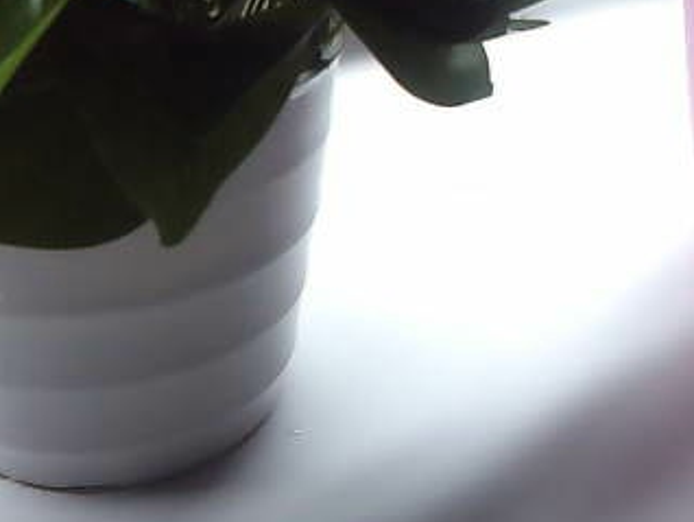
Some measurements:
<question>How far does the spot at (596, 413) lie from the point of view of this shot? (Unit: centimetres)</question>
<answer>~35.2 centimetres.</answer>
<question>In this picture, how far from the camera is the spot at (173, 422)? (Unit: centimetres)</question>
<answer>~31.3 centimetres.</answer>
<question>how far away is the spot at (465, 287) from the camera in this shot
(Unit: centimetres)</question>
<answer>~42.8 centimetres.</answer>
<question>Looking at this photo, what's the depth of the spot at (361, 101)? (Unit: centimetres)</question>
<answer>~61.7 centimetres.</answer>
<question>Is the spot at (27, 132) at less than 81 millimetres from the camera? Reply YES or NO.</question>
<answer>NO.</answer>
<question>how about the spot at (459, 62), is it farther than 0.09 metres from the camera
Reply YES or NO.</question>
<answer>YES.</answer>
